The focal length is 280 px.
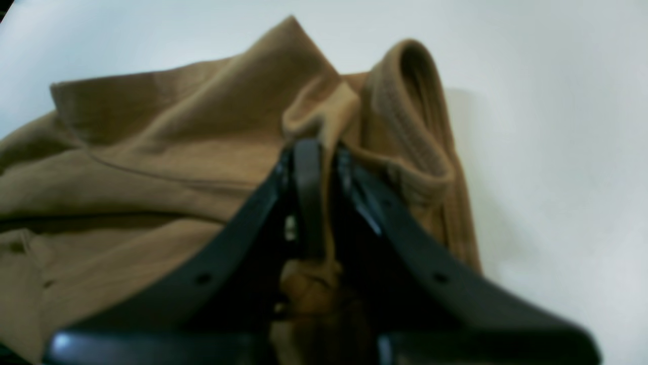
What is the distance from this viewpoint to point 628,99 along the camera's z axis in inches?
4.29

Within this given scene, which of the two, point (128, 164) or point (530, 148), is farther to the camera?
point (128, 164)

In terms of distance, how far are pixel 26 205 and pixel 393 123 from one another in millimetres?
229

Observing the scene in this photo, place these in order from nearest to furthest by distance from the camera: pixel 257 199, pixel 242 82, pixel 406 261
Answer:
pixel 406 261, pixel 257 199, pixel 242 82

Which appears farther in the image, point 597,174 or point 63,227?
point 63,227

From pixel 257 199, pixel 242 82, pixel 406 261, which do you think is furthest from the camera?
pixel 242 82

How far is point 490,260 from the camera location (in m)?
0.111

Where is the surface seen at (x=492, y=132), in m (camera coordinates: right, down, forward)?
(0.074, -0.022, 0.122)

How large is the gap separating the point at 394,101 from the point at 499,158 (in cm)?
5.3

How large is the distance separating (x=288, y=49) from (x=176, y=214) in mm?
107

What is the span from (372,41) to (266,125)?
76mm

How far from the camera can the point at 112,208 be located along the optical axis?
0.162 m

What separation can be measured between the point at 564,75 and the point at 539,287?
3.56 inches

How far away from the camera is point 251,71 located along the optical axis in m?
0.140

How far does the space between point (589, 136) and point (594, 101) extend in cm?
1.6

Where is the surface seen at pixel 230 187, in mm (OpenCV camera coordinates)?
(-49, 3, 144)

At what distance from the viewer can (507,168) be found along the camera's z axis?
116 millimetres

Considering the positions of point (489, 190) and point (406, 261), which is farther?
point (489, 190)

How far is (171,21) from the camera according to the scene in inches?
9.21

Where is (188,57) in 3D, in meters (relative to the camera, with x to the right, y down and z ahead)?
(-0.105, -0.097, 0.213)

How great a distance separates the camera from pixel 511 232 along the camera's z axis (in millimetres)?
110

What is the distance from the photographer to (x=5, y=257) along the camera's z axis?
183mm

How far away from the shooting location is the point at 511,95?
124mm
